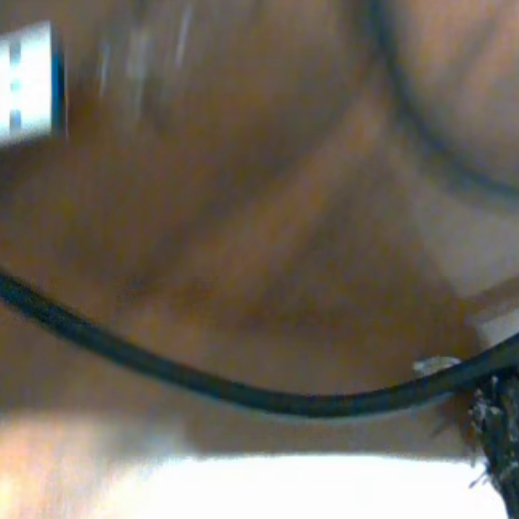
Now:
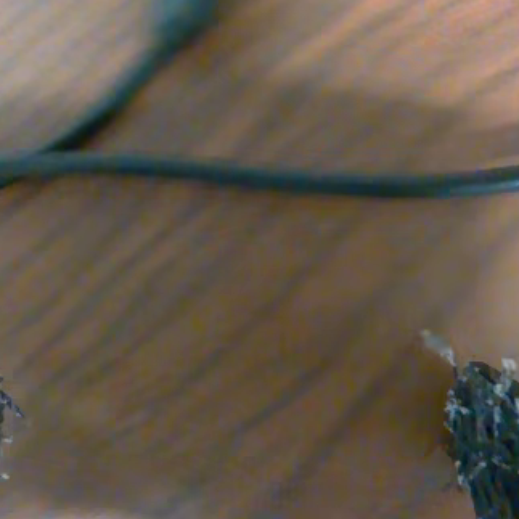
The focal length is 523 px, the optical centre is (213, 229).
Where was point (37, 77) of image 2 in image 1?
out of view
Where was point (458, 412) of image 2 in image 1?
on the gripper
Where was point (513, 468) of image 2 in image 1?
on the gripper
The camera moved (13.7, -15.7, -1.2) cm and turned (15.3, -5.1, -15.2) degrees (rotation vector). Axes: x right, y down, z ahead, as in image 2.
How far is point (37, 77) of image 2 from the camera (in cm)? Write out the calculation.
Match in image 1: out of view, so can't triangulate
Depth by eye ≈ 11.4 cm
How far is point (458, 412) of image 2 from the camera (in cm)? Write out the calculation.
Match in image 1: it moves with the camera, so can't triangulate
Depth by eye ≈ 8.8 cm
